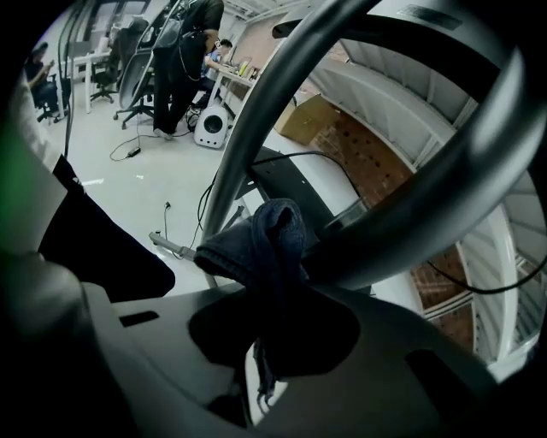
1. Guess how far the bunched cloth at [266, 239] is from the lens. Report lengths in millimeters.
80
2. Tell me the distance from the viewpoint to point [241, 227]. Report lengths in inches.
4
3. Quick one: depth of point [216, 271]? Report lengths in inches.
3
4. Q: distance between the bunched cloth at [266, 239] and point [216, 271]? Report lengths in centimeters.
4
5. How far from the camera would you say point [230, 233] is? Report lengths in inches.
4
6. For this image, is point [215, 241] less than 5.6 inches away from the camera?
Yes.
